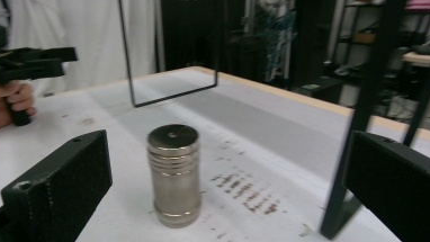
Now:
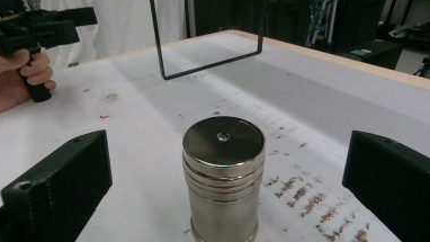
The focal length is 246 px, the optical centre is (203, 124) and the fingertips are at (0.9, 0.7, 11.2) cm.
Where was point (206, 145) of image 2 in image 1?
[162, 139]
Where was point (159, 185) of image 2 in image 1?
[129, 184]
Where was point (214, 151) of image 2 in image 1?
[167, 142]
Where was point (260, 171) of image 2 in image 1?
[196, 155]
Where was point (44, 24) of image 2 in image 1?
[37, 60]
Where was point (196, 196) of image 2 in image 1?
[156, 174]
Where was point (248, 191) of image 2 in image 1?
[189, 168]
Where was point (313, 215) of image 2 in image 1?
[242, 197]
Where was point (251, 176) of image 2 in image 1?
[190, 156]
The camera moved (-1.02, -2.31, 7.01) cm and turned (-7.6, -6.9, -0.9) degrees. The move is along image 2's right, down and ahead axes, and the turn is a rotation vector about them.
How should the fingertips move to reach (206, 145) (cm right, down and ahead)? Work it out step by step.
Same point in image 1: (162, 139)
Lens distortion: small
Without the rotation = (162, 139) rotated by (7.6, 6.9, 0.9) degrees = (192, 106)
Parallax in y = 106 − 145 = -39 px
Pixels from centre = 106 − 124 = -18 px
Depth = (focal length × move down − pixels from centre × move ahead) / parallax = (246 × (-2.31) − (-18) × 7.01) / (-39) = (-568.26 − (-126.18)) / (-39) = -442.08 / (-39) = 11.3 cm
Right of the camera = (x − centre x) × depth / focal length = (206 − 203) × 11.3 / 246 = 0.1 cm
Down from the camera = (y − centre y) × depth / focal length = (145 − 124) × 11.3 / 246 = 1.0 cm
Offset = (right, down, depth) − fingertips = (0.1, 1.0, 11.3) − (0.9, 0.7, 11.2) = (-0.8, 0.3, 0.1) cm
Between the fingers? yes
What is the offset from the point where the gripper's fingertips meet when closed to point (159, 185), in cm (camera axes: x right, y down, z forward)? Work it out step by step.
Same point in image 1: (129, 184)
Lens distortion: small
Without the rotation = (129, 184) rotated by (7.6, 6.9, 0.9) degrees = (161, 148)
Parallax in y = 148 − 185 = -37 px
Pixels from centre = 148 − 124 = 24 px
Depth = (focal length × move down − pixels from centre × move ahead) / parallax = (246 × (-2.31) − 24 × 7.01) / (-37) = (-568.26 − 168.24) / (-37) = -736.5 / (-37) = 19.9 cm
Right of the camera = (x − centre x) × depth / focal length = (159 − 203) × 19.9 / 246 = -3.6 cm
Down from the camera = (y − centre y) × depth / focal length = (185 − 124) × 19.9 / 246 = 4.9 cm
Offset = (right, down, depth) − fingertips = (-3.6, 4.9, 19.9) − (0.9, 0.7, 11.2) = (-4.5, 4.2, 8.7) cm
Between the fingers? no
